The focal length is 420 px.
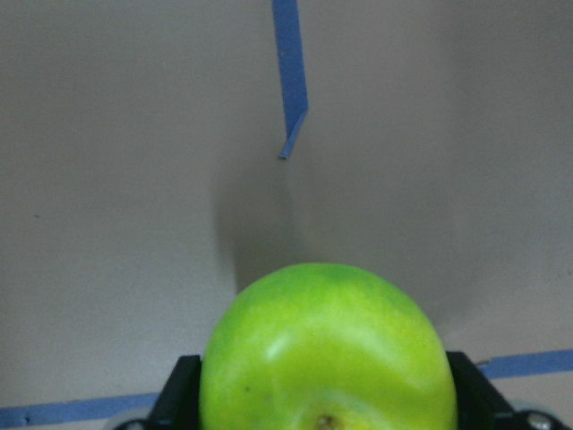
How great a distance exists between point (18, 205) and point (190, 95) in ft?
0.29

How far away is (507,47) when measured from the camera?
16.1 centimetres

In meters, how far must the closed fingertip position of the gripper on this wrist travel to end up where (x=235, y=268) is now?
0.05

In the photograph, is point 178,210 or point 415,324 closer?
point 415,324

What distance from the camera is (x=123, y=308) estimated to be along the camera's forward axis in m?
0.18

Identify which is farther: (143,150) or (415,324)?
(143,150)

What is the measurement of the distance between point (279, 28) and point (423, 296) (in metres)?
0.12

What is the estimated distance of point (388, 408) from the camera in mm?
125

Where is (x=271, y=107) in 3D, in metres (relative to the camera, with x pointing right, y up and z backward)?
(-0.007, 0.043, -0.167)

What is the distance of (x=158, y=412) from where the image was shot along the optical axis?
0.11 m

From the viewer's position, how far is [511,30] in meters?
0.16

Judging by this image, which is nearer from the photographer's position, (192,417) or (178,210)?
(192,417)

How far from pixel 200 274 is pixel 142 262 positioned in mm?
25

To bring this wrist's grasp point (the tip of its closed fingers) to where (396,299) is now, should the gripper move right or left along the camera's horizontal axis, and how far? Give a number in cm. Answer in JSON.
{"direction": "right", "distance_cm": 2.6}

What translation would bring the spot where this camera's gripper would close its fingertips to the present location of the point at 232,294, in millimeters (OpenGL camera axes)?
(-35, 24, -16)

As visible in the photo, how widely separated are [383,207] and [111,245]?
0.12 m

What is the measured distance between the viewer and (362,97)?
0.17 metres

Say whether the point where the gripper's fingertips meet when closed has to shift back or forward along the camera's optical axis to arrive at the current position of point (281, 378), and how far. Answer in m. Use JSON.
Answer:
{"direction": "back", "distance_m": 0.033}

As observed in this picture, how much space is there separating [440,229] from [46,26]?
0.590ft

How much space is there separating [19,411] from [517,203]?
23.4cm

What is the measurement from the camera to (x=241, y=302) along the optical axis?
0.486ft

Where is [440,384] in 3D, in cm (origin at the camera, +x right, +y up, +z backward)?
(4.7, -5.3, -12.9)

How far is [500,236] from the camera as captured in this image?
0.554 ft

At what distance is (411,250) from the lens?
17.1cm

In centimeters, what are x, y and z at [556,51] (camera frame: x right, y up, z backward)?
(10.4, 6.3, -16.0)
